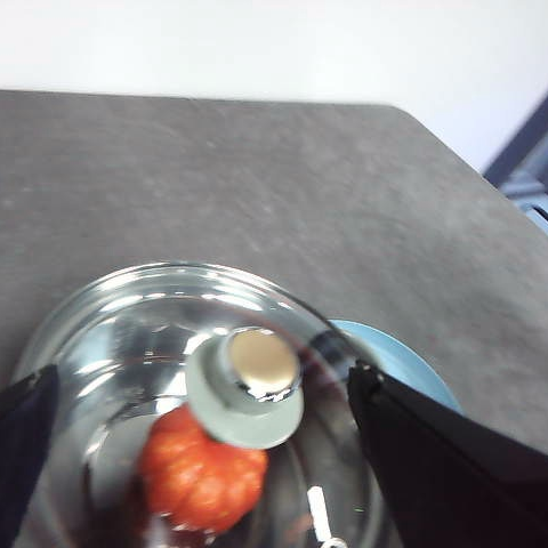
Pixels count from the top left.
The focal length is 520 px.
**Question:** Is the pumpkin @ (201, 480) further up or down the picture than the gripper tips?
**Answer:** In the picture, the pumpkin @ (201, 480) appears further down.

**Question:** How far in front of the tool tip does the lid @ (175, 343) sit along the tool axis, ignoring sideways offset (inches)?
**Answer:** Counting only the direction the gripper points, the lid @ (175, 343) is ahead of the jaw tips by 9.0 inches.

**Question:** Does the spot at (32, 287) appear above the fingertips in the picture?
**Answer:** Yes.

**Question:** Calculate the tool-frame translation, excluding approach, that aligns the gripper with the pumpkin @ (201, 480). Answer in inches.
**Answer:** Aligning the claw with the pumpkin @ (201, 480) in the end effector's frame takes 0.1 inches to the left and 5.5 inches down.

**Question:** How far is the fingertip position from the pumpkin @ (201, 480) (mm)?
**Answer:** Distance from the claw tips to the pumpkin @ (201, 480) is estimated at 184 millimeters.

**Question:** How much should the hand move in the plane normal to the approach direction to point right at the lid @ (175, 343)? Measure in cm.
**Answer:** The sideways and vertical offset from the gripper's axis to the lid @ (175, 343) is 2.3 centimeters to the left and 11.1 centimeters down.

